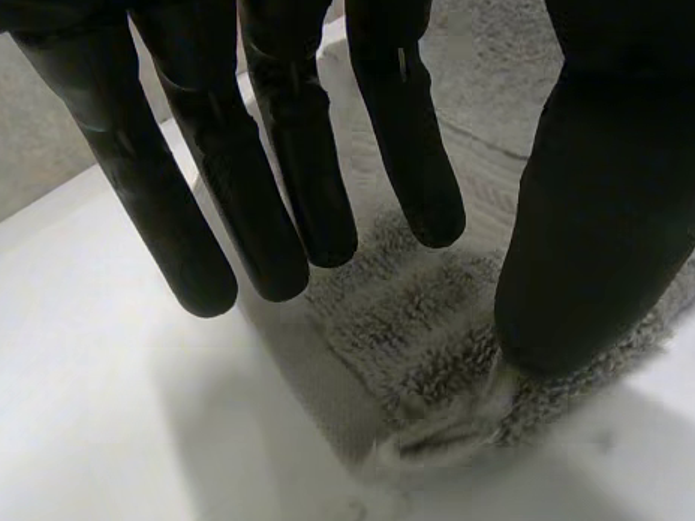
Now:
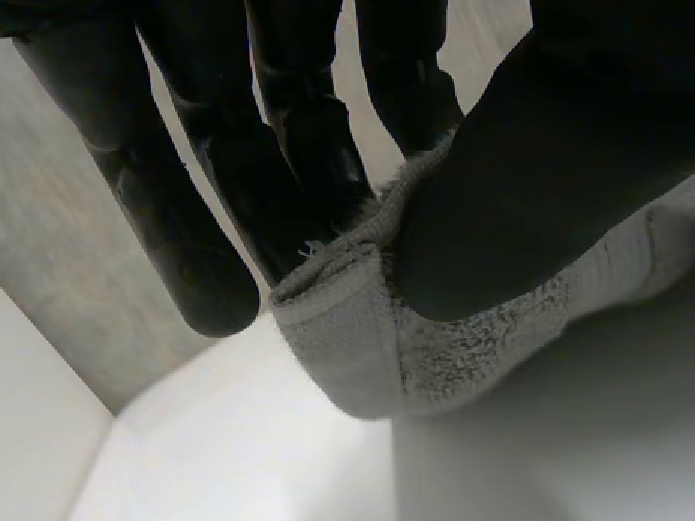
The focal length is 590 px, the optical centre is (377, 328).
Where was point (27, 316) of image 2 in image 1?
out of view
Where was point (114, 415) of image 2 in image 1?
out of view
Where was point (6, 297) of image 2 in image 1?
out of view
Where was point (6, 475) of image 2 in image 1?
out of view
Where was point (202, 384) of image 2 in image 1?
out of view
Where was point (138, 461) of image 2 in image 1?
out of view
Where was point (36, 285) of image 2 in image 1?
out of view
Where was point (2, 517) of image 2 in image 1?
out of view
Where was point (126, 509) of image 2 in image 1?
out of view
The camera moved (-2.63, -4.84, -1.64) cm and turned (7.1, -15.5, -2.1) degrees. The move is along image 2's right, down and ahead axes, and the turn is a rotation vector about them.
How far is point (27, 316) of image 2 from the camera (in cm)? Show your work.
Same point in image 1: out of view, so can't triangulate
Estimated depth ≈ 61.5 cm
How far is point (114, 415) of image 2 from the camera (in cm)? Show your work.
Same point in image 1: out of view, so can't triangulate
Estimated depth ≈ 64.3 cm
